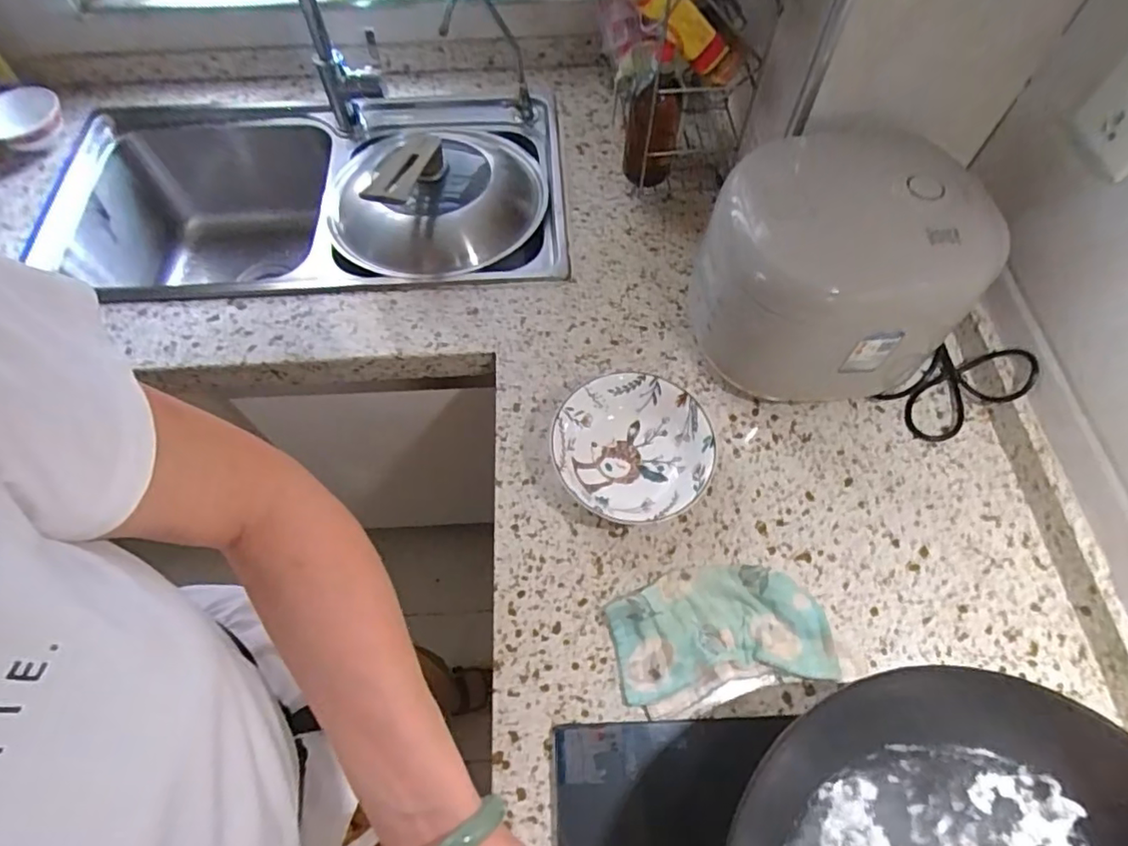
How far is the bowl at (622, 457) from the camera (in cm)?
64.4
